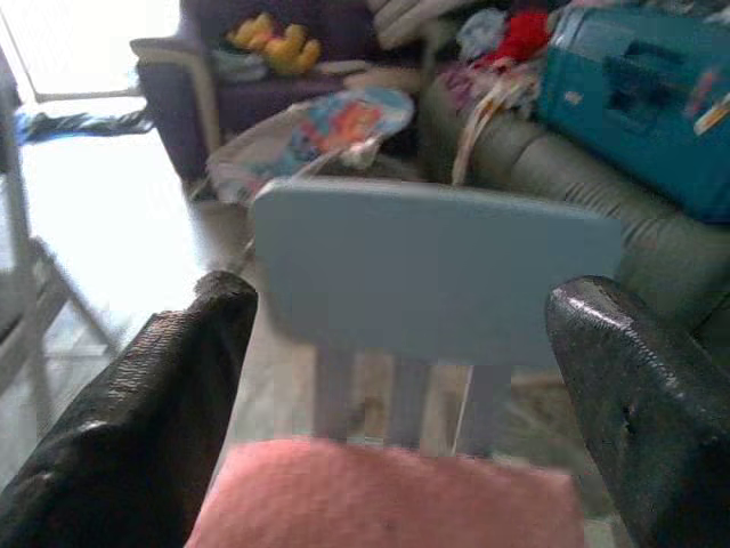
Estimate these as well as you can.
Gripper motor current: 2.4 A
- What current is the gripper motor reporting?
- The gripper motor is reporting a current of 2.4 A.
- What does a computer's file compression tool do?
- It makes files take up less storage space by encoding their data more efficiently.
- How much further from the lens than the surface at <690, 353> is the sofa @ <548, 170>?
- About 92.3 centimetres further away.
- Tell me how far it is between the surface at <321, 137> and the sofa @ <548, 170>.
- My estimate is 69.5 centimetres.
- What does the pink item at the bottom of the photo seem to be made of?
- Soft fabric
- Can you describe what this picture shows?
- A slightly blurry, cluttered living room is seen from between two black gripper fingers, with a pale chair in front and sofas holding clothes, a toy and a teal case behind it.
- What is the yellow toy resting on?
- The purple sofa
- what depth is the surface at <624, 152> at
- It's roughly 88.2 centimetres from the lens.
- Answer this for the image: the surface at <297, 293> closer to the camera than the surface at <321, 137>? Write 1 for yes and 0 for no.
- 1
